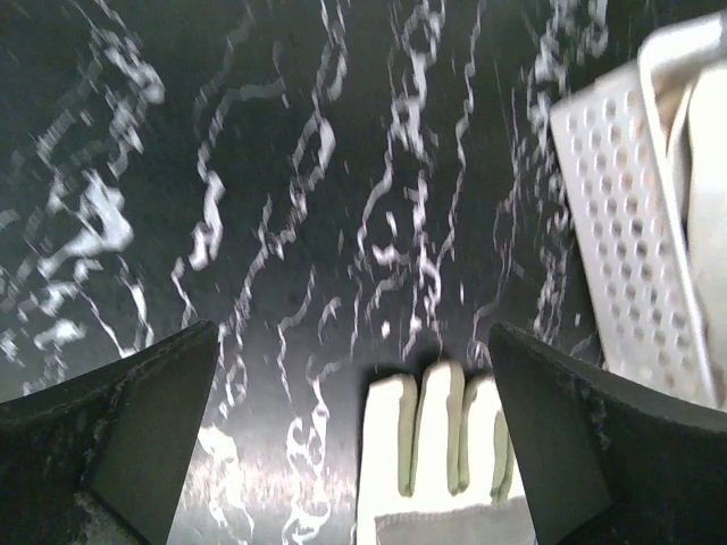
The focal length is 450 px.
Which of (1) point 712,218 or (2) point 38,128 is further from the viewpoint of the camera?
(1) point 712,218

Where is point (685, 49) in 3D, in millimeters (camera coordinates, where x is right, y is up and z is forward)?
(187, 128, 248)

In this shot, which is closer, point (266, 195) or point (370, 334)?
point (266, 195)

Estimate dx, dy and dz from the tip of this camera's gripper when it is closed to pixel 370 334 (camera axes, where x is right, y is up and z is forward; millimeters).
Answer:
(11, -18, 135)

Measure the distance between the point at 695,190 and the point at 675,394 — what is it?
13.4 cm

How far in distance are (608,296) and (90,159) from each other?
0.338m

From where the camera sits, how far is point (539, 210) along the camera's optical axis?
0.318 meters

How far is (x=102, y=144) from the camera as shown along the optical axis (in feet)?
0.764

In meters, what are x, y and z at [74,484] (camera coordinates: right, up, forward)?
(-0.048, -0.036, 0.075)

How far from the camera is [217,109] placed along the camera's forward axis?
0.818 feet

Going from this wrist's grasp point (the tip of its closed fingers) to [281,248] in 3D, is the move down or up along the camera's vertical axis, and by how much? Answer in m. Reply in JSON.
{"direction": "up", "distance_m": 0.035}

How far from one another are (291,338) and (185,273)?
72mm

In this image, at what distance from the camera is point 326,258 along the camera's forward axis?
273 mm

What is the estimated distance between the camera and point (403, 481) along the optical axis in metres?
0.288

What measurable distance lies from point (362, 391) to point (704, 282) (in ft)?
0.804

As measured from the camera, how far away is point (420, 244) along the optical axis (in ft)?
0.957

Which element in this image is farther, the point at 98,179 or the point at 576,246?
the point at 576,246

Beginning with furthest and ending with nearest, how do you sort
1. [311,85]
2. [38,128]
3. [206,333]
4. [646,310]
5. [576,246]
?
[576,246] → [646,310] → [311,85] → [38,128] → [206,333]

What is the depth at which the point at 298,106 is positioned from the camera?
0.263 m

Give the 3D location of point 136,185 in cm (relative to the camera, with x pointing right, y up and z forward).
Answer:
(-11.8, 4.9, 23.9)

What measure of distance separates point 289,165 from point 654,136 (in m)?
0.204

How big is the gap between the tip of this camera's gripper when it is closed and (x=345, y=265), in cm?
13.0

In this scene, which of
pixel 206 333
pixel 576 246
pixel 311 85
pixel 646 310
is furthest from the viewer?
pixel 576 246

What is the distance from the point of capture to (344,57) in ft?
0.885

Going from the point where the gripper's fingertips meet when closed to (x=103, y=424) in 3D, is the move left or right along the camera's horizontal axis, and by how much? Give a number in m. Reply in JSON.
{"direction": "left", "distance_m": 0.047}

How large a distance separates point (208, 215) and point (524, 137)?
0.220 meters

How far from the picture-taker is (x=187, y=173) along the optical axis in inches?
9.70
